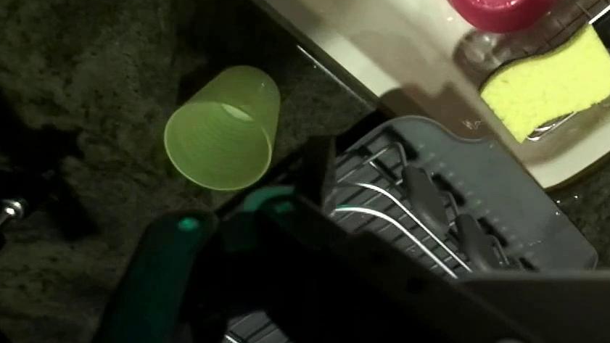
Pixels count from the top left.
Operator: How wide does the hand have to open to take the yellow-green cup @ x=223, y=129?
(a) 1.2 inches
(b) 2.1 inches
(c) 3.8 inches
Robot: (c)
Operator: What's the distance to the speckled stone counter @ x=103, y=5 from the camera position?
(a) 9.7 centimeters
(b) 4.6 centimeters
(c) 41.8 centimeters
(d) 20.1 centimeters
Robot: (c)
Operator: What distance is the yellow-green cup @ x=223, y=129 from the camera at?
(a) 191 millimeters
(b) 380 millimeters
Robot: (b)
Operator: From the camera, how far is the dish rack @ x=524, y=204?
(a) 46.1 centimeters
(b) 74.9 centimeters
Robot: (a)
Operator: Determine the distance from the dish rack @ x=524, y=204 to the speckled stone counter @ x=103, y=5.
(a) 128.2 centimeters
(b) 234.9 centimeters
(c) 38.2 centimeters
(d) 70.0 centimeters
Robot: (c)
